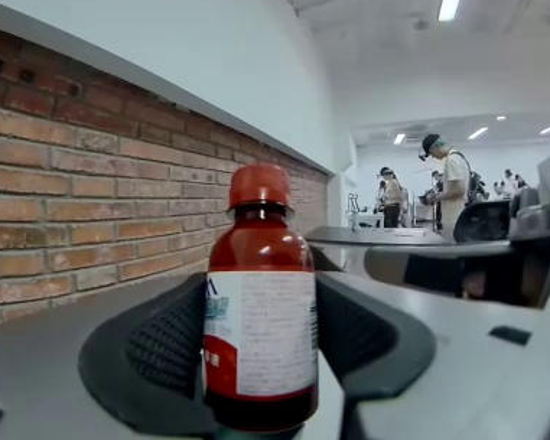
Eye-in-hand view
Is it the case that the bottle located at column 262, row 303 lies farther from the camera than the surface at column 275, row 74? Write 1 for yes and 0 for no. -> 0
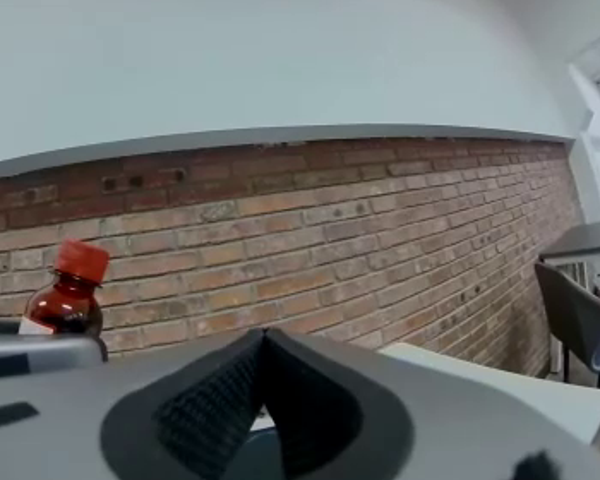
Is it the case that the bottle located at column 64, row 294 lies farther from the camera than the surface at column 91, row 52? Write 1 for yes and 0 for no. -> 0
